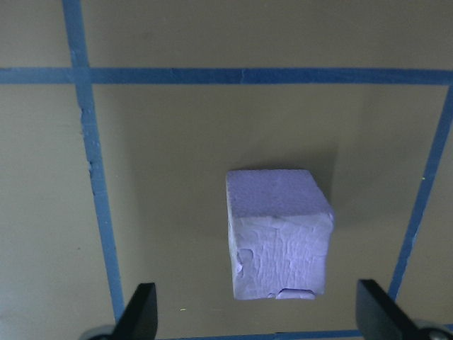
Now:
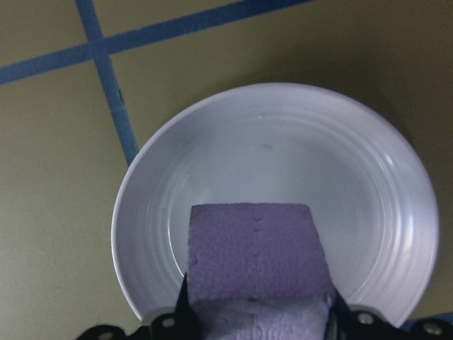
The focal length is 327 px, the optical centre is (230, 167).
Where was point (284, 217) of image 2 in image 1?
moved
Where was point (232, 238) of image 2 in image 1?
moved
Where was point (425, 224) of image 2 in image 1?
out of view
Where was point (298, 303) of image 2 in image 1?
moved
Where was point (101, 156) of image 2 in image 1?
out of view
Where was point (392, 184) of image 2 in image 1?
out of view
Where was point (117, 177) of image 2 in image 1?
out of view
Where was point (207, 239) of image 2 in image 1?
moved
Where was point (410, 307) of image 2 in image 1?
out of view
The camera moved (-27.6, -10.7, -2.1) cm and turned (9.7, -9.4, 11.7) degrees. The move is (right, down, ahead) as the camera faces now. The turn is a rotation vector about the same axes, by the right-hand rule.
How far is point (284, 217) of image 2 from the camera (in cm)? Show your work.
Same point in image 1: it moved, so can't triangulate
Depth ≈ 14.2 cm
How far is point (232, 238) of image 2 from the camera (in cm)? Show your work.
Same point in image 1: it moved, so can't triangulate
Depth ≈ 13.3 cm
